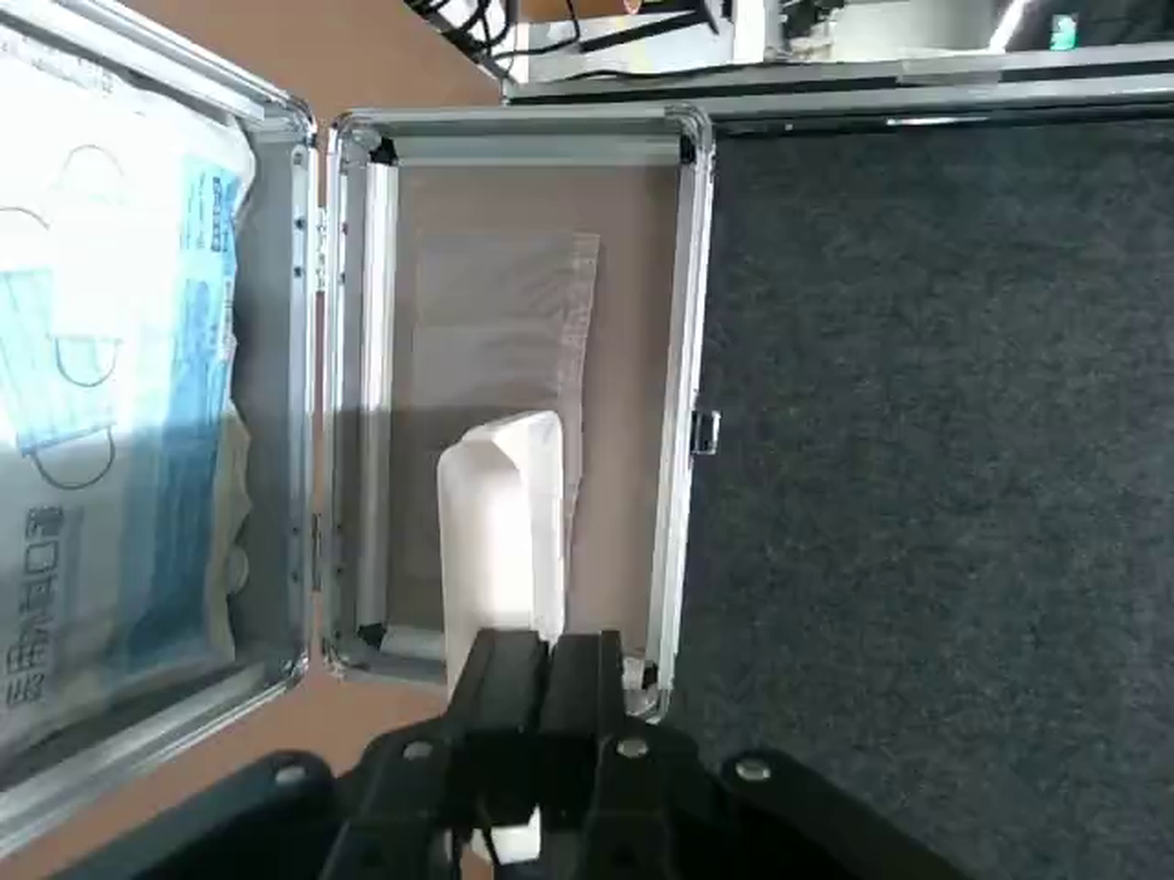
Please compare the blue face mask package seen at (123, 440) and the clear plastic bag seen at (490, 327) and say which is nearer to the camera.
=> blue face mask package
